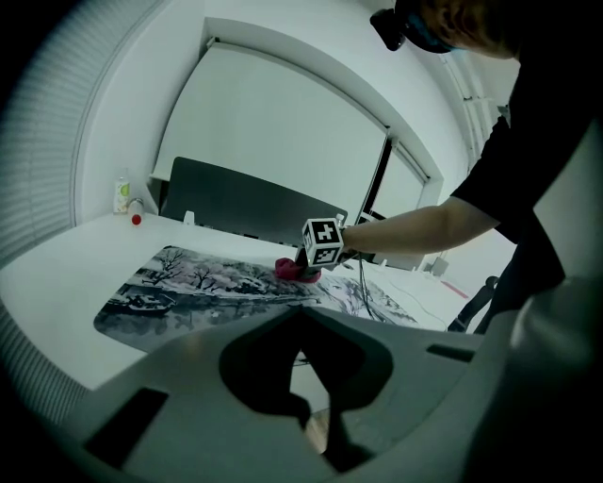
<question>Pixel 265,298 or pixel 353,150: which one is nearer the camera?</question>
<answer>pixel 265,298</answer>
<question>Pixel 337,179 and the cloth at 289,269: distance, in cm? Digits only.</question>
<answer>68.8</answer>
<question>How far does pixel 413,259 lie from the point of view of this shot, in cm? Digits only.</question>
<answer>114.2</answer>
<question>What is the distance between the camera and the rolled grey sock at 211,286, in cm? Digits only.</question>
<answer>No rolled grey sock visible</answer>
